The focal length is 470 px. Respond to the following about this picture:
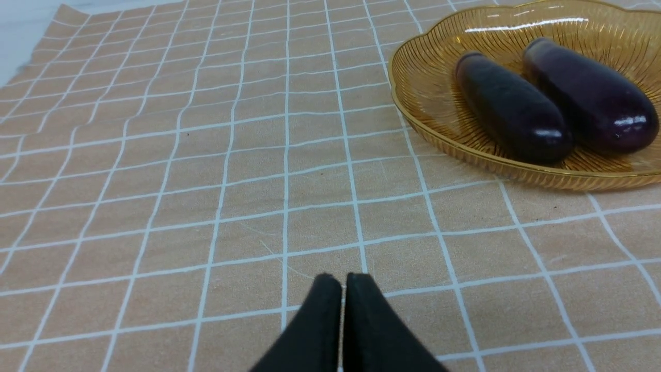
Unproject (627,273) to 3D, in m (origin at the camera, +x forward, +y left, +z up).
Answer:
(0.250, -0.157, -0.044)

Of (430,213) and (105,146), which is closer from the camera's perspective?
(430,213)

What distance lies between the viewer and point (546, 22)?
1.367 feet

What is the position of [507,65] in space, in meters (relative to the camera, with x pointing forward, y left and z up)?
(0.414, -0.155, 0.112)

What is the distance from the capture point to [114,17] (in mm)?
653

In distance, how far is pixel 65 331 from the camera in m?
0.270

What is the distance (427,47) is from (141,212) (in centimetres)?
27.8

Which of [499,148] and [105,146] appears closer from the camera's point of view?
[499,148]

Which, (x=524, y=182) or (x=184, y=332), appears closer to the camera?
(x=184, y=332)

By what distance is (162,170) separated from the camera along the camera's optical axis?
1.228ft

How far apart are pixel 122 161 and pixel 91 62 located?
0.229 m

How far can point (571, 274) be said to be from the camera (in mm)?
254

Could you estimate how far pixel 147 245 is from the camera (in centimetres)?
31.4

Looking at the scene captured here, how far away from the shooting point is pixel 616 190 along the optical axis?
295 millimetres

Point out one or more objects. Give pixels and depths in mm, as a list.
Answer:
- amber plate (428, 98): 393 mm

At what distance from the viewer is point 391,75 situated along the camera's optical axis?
14.43 inches

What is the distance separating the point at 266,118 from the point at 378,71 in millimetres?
122

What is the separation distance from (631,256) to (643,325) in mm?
45
